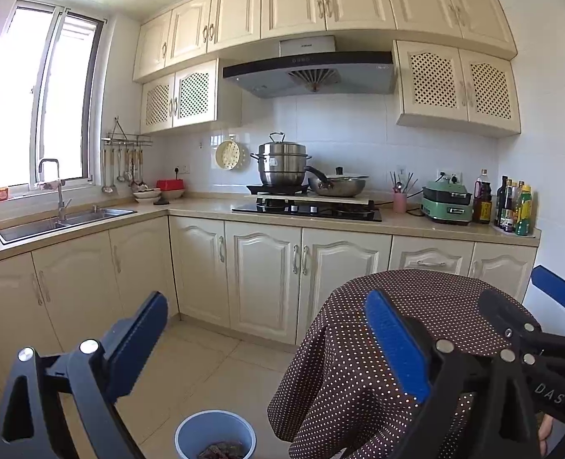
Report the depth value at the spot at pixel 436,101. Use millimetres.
1032
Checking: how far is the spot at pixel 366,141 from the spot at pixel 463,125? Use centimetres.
64.2
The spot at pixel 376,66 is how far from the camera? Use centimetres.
97.8
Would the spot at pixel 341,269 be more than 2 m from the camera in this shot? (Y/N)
N
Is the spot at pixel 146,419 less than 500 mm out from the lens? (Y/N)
N
